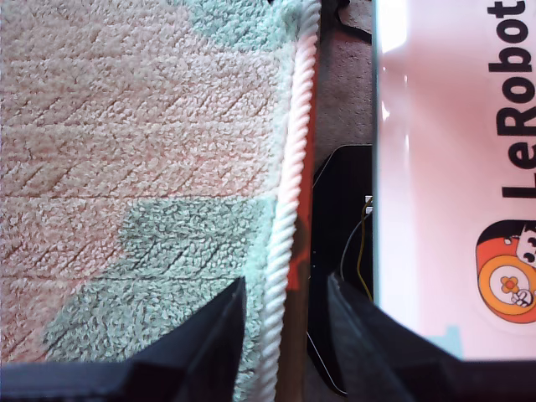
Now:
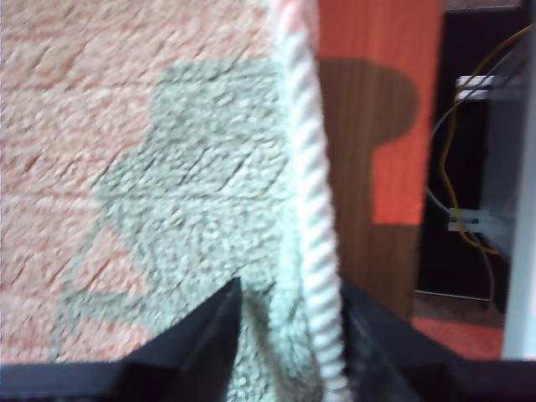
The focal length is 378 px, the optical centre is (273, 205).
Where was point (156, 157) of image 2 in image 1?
[116, 249]
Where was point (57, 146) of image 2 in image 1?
[36, 239]
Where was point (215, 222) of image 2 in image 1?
[158, 297]
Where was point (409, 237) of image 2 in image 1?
[295, 303]
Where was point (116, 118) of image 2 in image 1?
[88, 220]
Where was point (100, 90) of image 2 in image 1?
[78, 200]
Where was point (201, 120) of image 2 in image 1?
[152, 223]
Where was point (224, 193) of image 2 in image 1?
[166, 275]
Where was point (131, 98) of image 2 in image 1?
[101, 206]
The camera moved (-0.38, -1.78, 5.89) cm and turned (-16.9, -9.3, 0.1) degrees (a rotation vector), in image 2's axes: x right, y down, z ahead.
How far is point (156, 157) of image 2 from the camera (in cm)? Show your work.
Same point in image 1: (116, 249)
Lens distortion: small
With the camera's turn undone = (116, 249) rotated by (16.9, 9.3, -0.1) degrees = (183, 137)
Shift in x = 183 − 156 = 27 px
Pixels from centre = 183 − 273 = -90 px
Depth = (focal length × move right − pixels from centre × move ahead) ÷ shift = (378 × (-0.38) − (-90) × 5.89) ÷ 27 = (-143.64 − (-530.1)) ÷ 27 = 386.46 ÷ 27 = 14.3 cm
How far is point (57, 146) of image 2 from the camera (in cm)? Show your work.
Same point in image 1: (36, 239)
Lens distortion: small
With the camera's turn undone = (36, 239) rotated by (16.9, 9.3, -0.1) degrees = (111, 128)
Shift in x = 111 − 57 = 54 px
Pixels from centre = 111 − 273 = -162 px
Depth = (focal length × move right − pixels from centre × move ahead) ÷ shift = (378 × (-0.38) − (-162) × 5.89) ÷ 54 = (-143.64 − (-954.18)) ÷ 54 = 810.54 ÷ 54 = 15.0 cm
